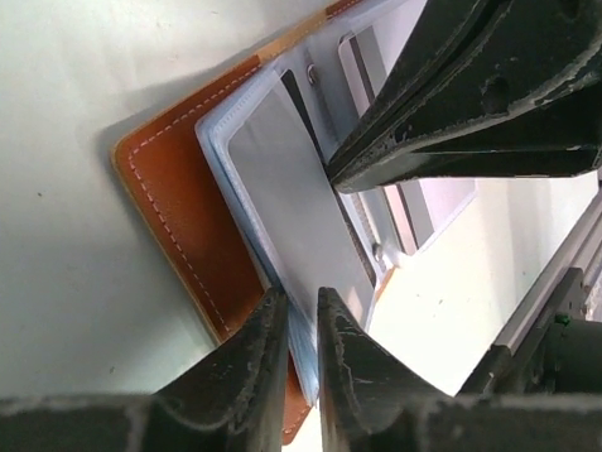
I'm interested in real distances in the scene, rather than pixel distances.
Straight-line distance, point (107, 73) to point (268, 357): 3.0 inches.
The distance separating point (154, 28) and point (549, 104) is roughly 4.0 inches.
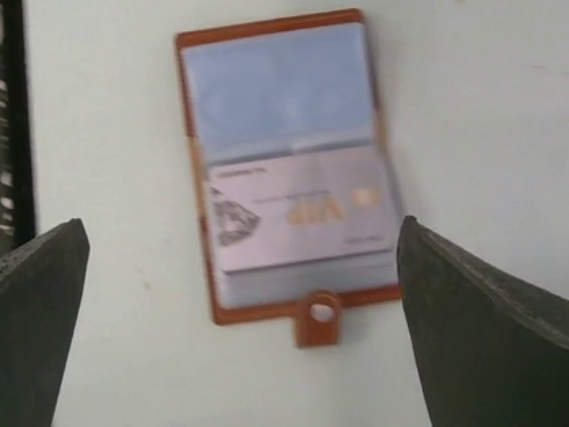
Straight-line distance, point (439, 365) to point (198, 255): 8.0 inches.
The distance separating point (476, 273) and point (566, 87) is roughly 10.3 inches.
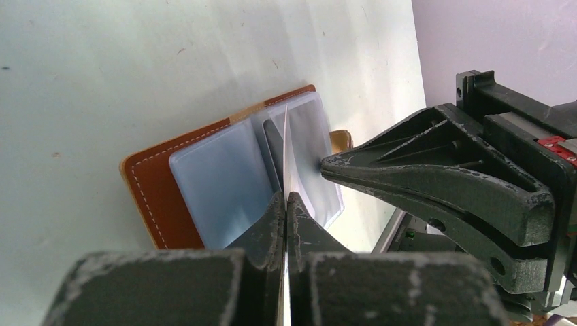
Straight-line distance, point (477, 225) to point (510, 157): 1.3 inches.
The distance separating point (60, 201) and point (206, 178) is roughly 2.1 inches.
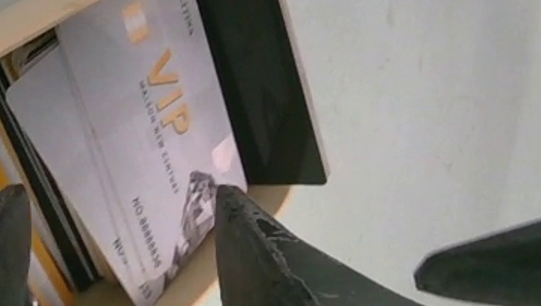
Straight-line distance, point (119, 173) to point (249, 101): 2.2 inches.
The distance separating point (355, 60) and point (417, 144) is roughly 3.8 inches.
